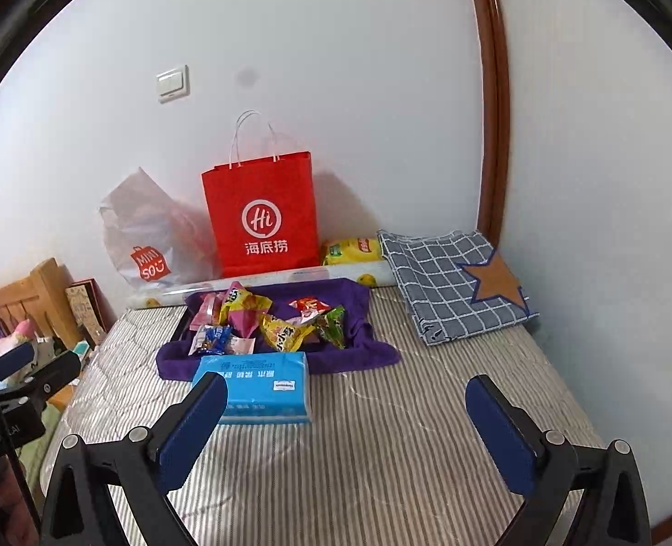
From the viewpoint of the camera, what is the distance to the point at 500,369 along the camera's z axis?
1.211 feet

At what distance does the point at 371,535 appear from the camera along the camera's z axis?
7.66 inches

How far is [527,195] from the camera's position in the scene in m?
0.534

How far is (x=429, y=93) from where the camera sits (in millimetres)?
545

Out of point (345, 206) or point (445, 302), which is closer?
point (445, 302)

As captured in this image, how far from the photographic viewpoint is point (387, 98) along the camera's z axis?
550 millimetres

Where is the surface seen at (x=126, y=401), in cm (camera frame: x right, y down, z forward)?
(-35.5, 20.4, 33.6)

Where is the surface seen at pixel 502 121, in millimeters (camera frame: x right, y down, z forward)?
(413, -395, 549)

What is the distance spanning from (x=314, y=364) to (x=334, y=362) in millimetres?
29

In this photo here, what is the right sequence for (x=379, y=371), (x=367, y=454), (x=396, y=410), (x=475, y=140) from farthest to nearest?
(x=475, y=140), (x=379, y=371), (x=396, y=410), (x=367, y=454)

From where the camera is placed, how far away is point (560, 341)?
0.436 metres

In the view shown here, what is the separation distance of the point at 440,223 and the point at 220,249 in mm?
559

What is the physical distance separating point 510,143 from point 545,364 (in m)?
0.531

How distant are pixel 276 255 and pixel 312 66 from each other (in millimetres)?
441

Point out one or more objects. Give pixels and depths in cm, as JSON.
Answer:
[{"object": "yellow packet", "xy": [284, 333], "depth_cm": 39.9}, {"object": "purple cloth", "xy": [364, 349], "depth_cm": 39.3}, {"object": "blue cookie packet", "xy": [213, 338], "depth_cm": 41.6}, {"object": "blue tissue pack", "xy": [260, 386], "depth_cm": 31.1}, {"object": "checked folded cloth", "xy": [451, 275], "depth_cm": 55.1}, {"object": "red paper bag", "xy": [263, 216], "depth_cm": 55.9}]

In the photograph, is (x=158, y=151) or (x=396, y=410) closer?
(x=396, y=410)

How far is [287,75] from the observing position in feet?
1.680

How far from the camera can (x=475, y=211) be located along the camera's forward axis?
0.702 m
